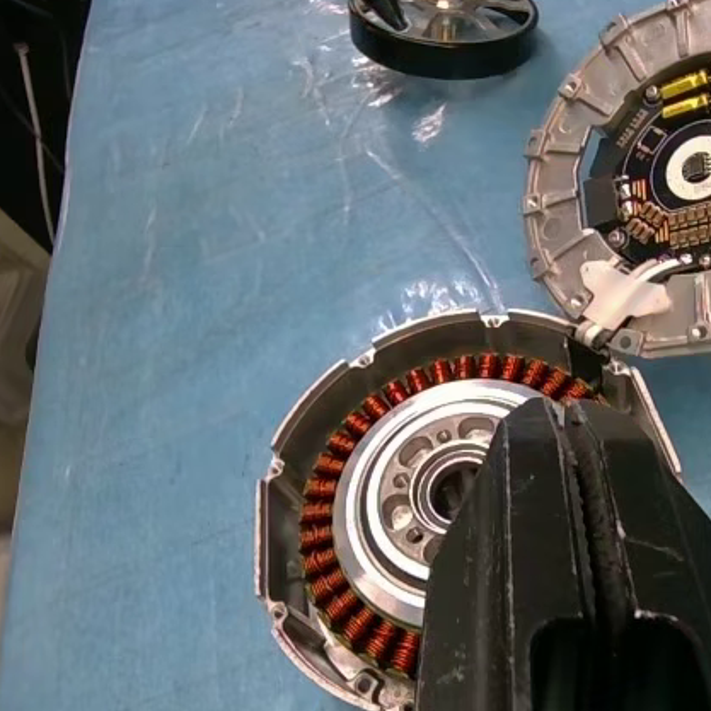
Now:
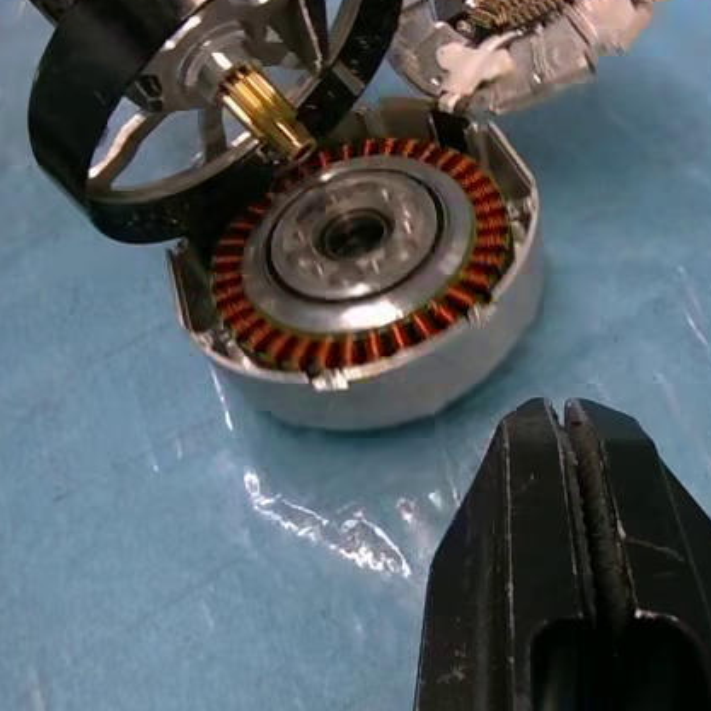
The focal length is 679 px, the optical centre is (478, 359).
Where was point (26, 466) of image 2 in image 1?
[95, 662]
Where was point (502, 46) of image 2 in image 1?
[658, 279]
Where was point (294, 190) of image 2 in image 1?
[401, 410]
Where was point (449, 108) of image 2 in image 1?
[587, 339]
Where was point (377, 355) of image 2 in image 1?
hidden
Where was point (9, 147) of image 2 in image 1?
[150, 276]
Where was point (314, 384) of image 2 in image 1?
[386, 693]
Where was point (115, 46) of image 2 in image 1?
moved
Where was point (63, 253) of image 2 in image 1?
[175, 409]
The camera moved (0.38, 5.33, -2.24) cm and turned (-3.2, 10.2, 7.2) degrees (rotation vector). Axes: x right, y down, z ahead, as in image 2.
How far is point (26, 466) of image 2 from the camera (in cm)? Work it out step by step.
Same point in image 1: (95, 662)
Lens distortion: small
With the camera's turn undone = (95, 662) rotated by (3.2, -10.2, -7.2) degrees = (-25, 709)
Shift in y = 709 − 466 = 243 px
Pixels from centre = 709 − 359 = 350 px
Depth = (focal length × move down − pixels from centre × move ahead) ÷ shift = (679 × 5.33 − 350 × (-2.24)) ÷ 243 = (3619.07 − (-784)) ÷ 243 = 4403.07 ÷ 243 = 18.1 cm
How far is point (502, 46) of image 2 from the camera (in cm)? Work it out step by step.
Same point in image 1: (658, 279)
Lens distortion: small
With the camera's turn undone = (658, 279) rotated by (3.2, -10.2, -7.2) degrees = (521, 229)
Shift in y = 229 − 46 = 183 px
Pixels from centre = 229 − 359 = -130 px
Depth = (focal length × move down − pixels from centre × move ahead) ÷ shift = (679 × 5.33 − (-130) × (-2.24)) ÷ 183 = (3619.07 − 291.2) ÷ 183 = 3327.87 ÷ 183 = 18.2 cm
